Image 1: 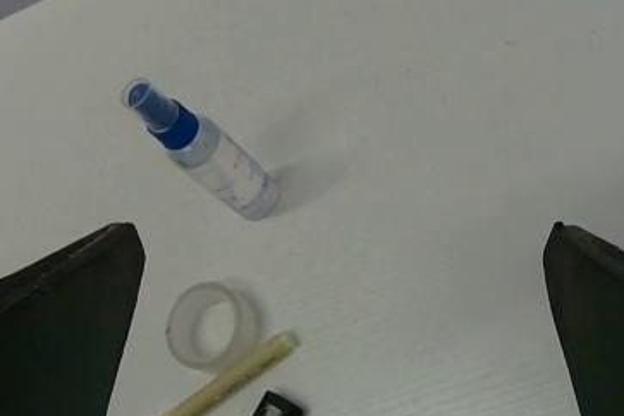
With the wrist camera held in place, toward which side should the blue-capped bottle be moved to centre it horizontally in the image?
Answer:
right
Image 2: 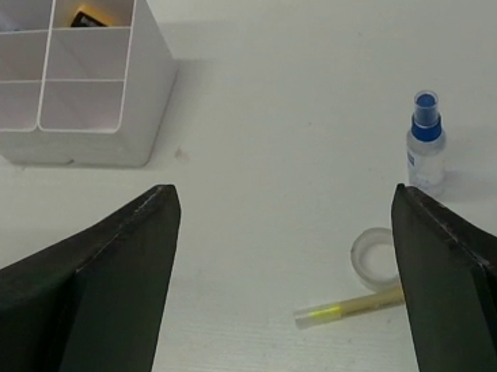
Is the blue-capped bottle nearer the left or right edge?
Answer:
right
